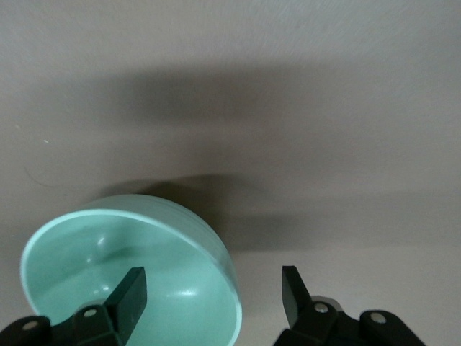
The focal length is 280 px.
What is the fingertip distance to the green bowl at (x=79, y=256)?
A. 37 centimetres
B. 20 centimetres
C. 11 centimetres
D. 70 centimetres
C
